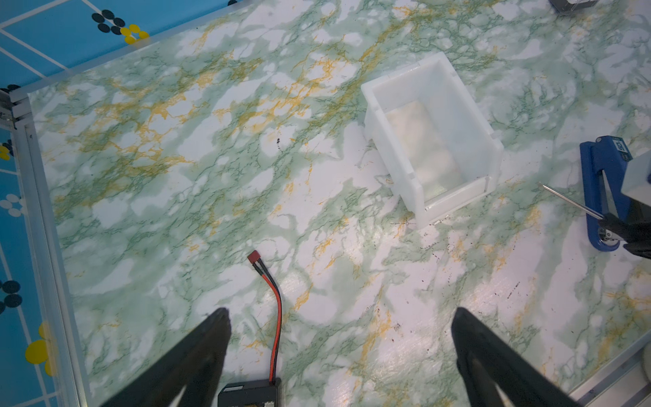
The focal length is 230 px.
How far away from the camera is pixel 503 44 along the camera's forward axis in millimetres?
398

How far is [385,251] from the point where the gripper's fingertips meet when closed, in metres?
0.231

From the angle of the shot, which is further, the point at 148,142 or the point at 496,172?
the point at 148,142

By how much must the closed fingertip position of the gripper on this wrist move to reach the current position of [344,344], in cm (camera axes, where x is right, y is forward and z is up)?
(1.0, 19.3, -13.2)

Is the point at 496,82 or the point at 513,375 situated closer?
the point at 513,375

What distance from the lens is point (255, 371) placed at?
0.280 meters

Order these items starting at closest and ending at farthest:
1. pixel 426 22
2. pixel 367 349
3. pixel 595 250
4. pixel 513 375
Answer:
1. pixel 513 375
2. pixel 367 349
3. pixel 595 250
4. pixel 426 22

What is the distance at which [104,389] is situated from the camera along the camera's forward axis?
0.274m

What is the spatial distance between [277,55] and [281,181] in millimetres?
207

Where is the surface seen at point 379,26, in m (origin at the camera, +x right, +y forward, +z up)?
(0.072, 0.402, 0.268)

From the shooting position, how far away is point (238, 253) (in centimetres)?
31.0

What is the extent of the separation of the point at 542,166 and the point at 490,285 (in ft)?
0.623

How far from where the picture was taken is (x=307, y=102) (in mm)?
363

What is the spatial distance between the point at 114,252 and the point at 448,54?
22.74 inches

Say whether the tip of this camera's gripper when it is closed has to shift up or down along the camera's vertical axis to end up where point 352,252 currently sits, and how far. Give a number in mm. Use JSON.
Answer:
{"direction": "down", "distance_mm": 29}

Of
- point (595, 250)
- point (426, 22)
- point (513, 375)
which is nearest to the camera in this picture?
point (513, 375)

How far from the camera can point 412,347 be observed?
28.8 cm

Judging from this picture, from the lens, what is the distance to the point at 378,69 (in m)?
0.382

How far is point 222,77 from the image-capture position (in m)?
0.370

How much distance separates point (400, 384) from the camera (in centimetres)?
27.9

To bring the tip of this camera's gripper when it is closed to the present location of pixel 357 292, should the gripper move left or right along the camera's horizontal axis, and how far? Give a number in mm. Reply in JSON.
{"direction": "right", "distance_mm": 26}

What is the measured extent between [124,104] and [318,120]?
304mm

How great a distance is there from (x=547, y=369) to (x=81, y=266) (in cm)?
61.3

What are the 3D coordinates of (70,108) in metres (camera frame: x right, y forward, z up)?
(-0.414, 0.350, 0.116)

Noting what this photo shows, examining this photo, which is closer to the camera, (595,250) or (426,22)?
(595,250)

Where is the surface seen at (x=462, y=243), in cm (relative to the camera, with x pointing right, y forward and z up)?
(17.4, 31.8, -7.1)

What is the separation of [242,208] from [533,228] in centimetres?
41.5
